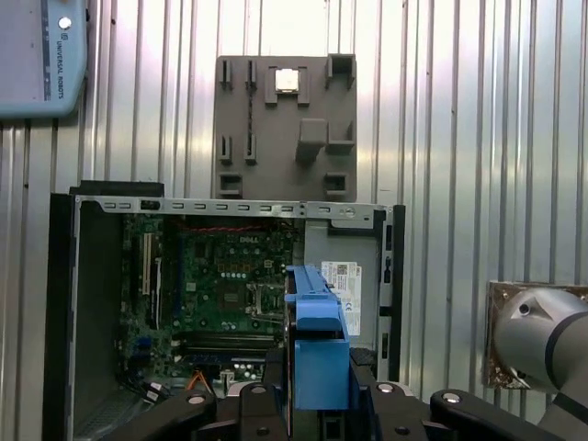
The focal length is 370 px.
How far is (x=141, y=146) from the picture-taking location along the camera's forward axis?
0.540m

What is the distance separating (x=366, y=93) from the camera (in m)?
0.549

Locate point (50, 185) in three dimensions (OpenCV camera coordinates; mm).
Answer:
(-359, -59, 538)

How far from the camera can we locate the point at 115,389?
20.05 inches

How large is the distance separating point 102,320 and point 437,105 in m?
0.556

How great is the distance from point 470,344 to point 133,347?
499 mm

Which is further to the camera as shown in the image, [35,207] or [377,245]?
[35,207]

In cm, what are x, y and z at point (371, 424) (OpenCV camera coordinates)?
(2.3, 5.7, 10.4)

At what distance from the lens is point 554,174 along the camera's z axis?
555 millimetres

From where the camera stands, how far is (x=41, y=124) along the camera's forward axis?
1.764 feet

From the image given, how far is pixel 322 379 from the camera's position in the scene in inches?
5.46

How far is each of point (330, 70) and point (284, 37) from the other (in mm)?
105

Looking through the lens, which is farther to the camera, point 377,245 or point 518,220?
point 518,220

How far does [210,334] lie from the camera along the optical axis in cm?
51.7

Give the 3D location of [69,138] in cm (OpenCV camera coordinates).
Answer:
(-33.2, -12.9, 53.8)

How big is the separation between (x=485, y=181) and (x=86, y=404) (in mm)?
609

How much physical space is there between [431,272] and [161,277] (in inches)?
15.18

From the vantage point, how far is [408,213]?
0.549m

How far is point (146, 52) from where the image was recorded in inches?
21.30

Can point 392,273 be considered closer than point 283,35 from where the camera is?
Yes

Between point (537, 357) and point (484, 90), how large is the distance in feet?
1.276
